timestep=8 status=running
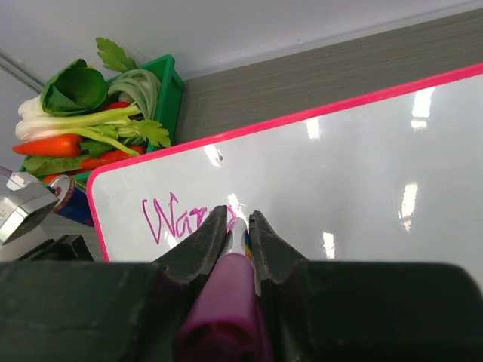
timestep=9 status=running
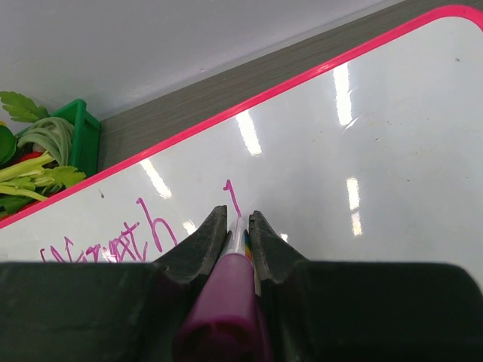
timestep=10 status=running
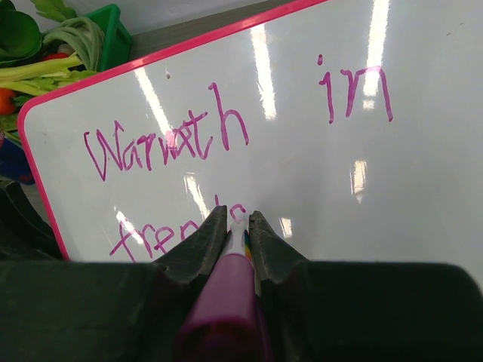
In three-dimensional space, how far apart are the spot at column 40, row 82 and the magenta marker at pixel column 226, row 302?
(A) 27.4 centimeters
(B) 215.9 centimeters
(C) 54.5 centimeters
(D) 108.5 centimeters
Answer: (C)
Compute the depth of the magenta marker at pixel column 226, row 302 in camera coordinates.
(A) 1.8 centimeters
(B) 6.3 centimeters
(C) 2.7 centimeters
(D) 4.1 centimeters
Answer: (B)
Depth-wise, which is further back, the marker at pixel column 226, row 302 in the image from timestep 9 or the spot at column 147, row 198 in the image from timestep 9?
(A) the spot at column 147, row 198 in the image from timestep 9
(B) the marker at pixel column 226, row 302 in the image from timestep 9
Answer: (A)
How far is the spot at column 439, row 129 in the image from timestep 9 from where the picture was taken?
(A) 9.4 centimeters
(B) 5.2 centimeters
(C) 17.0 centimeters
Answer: (C)
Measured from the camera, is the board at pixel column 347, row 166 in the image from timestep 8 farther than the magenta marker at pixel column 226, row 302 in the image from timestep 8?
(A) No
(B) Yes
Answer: (B)
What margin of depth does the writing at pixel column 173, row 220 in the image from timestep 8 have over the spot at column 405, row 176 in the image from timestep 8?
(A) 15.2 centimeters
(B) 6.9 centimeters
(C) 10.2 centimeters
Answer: (B)
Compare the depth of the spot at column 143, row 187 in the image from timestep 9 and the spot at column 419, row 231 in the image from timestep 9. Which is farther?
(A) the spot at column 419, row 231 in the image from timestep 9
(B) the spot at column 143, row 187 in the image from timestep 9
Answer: (B)
